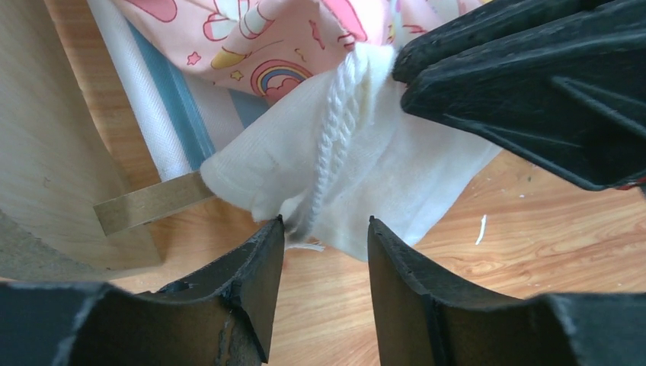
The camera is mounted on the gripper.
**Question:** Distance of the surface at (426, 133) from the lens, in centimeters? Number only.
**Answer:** 13.6

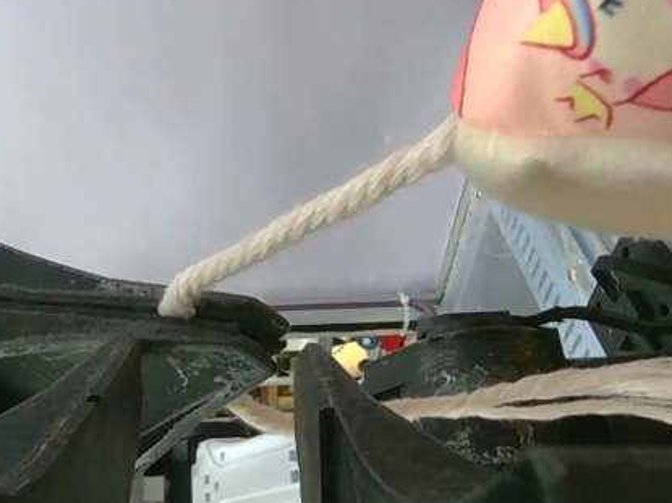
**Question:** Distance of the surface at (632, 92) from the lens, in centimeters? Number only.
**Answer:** 6.6

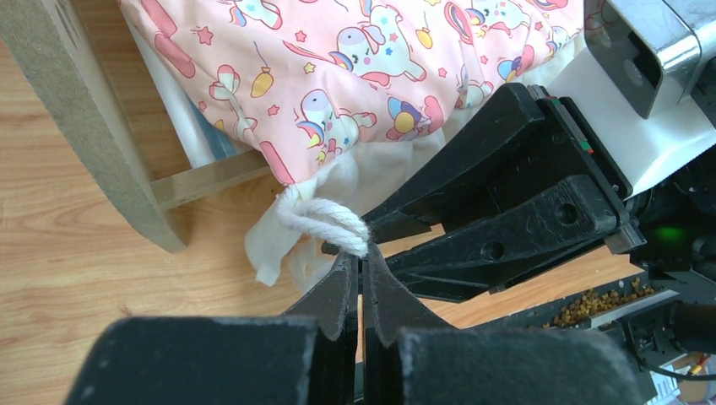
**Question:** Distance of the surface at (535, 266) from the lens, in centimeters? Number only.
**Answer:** 15.7

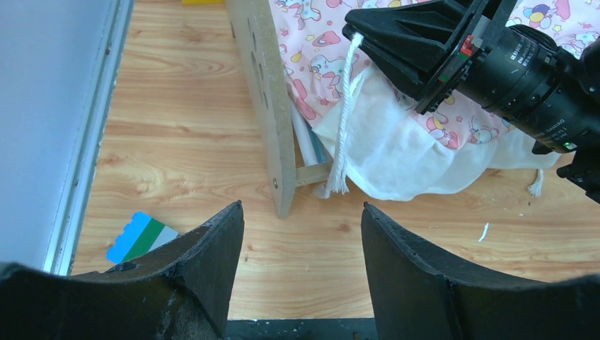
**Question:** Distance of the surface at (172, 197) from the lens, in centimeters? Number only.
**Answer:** 41.6

